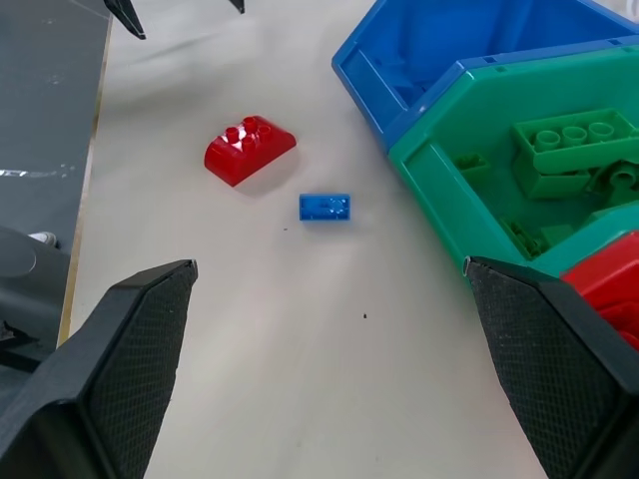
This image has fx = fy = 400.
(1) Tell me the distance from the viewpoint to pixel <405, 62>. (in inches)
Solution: 12.1
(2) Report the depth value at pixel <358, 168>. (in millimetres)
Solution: 274
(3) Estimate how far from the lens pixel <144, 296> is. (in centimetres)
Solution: 7.1
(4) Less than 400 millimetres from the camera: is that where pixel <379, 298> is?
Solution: yes
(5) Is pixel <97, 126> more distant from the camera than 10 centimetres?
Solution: yes
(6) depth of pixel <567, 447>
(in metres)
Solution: 0.064
